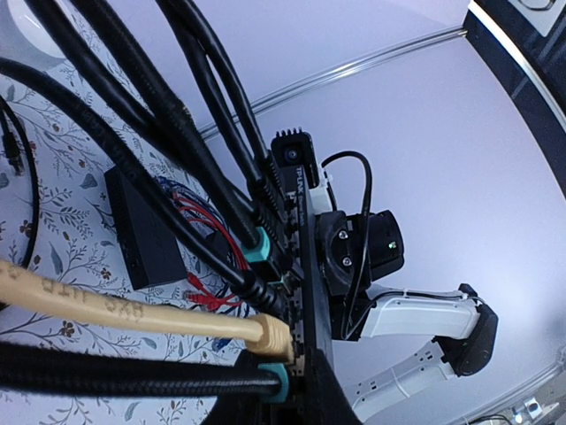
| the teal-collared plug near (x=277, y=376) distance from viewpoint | 7 centimetres |
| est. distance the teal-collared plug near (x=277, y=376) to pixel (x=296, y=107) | 86 centimetres |
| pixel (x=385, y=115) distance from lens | 79 centimetres |
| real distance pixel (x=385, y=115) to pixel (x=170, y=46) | 59 centimetres |
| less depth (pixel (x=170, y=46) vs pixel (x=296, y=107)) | Pixel (x=170, y=46) |
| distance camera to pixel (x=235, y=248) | 60 centimetres |
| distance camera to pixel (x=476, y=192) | 69 centimetres |
